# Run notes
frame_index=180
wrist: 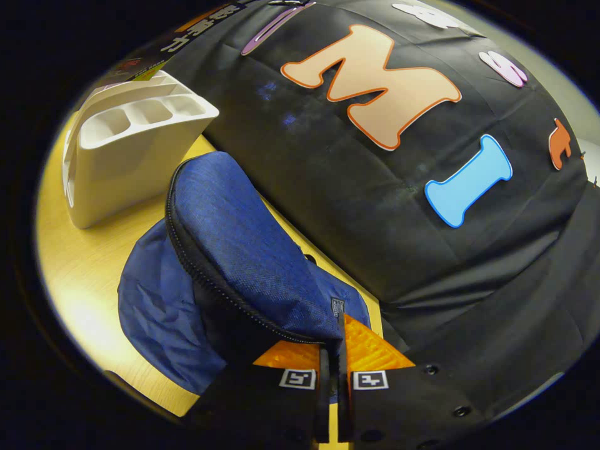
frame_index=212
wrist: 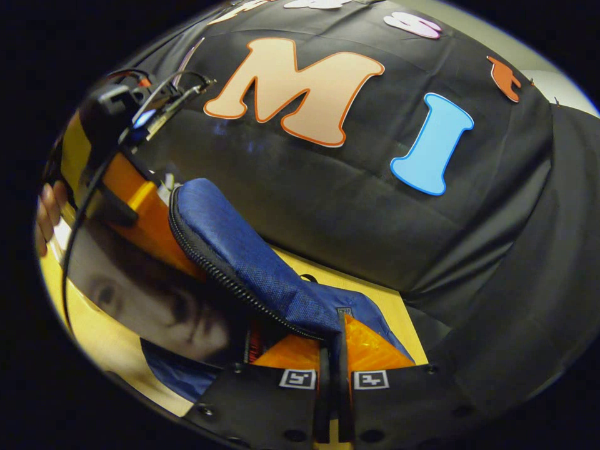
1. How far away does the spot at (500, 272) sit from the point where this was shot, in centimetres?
40.7
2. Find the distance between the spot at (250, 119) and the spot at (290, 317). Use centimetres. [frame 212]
49.0
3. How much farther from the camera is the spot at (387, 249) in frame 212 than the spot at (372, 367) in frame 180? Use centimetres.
43.4
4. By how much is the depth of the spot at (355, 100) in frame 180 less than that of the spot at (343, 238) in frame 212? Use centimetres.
14.3
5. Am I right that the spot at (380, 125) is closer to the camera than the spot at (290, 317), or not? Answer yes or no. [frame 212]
no
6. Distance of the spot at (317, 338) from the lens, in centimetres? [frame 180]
9.1
